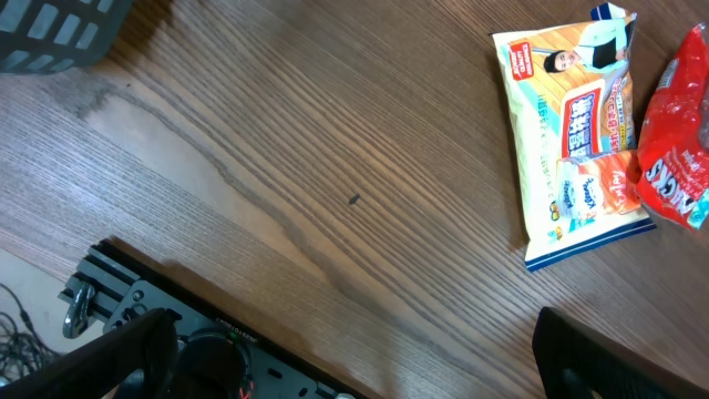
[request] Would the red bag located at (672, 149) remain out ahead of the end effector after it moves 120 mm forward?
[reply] Yes.
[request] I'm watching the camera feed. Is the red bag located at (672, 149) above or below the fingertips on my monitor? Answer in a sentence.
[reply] In the photo, the red bag located at (672, 149) is above the fingertips.
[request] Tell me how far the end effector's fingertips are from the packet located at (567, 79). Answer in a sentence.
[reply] Right now, the packet located at (567, 79) is 0.295 m from the gripper tips.
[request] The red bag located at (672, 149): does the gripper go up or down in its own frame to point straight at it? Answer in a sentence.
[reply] In the tool frame, the vertical direction toward the red bag located at (672, 149) is down.
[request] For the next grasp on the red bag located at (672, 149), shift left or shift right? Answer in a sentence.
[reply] Measured against the claw, the red bag located at (672, 149) lies right.
